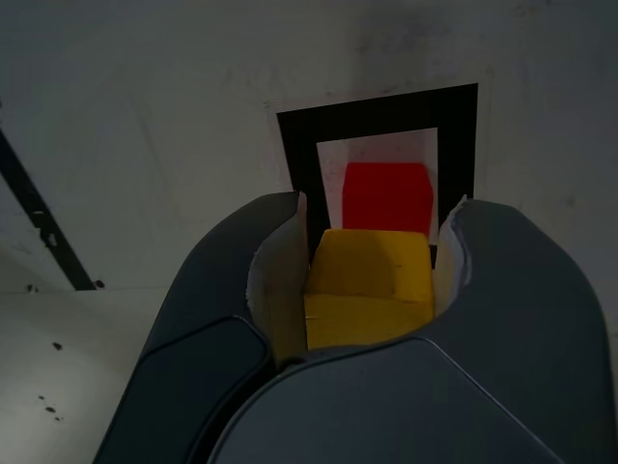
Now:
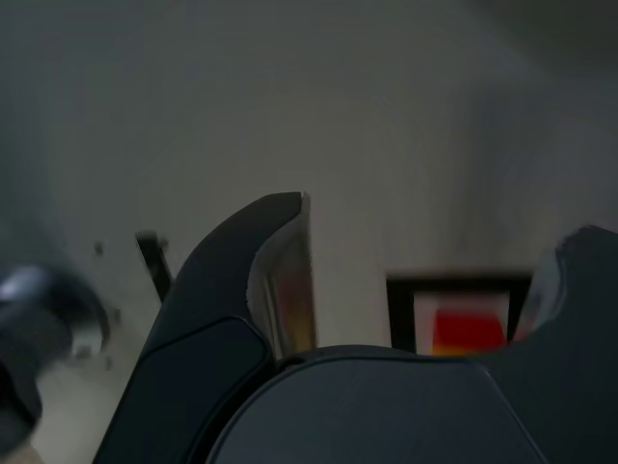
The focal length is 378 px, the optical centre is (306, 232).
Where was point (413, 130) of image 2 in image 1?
out of view
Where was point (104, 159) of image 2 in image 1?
out of view
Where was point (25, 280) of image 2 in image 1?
out of view
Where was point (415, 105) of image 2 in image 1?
out of view
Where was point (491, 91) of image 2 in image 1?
out of view
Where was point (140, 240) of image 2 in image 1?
out of view
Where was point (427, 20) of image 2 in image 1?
out of view
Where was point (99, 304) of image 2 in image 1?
out of view
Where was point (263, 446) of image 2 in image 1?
on the gripper
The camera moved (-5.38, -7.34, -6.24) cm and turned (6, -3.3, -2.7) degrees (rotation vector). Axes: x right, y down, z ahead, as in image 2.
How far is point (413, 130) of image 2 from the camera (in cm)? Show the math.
In image 1: out of view, so can't triangulate
Estimated depth ~ 21.7 cm
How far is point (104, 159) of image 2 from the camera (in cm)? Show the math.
In image 1: out of view, so can't triangulate
Estimated depth ~ 27.3 cm
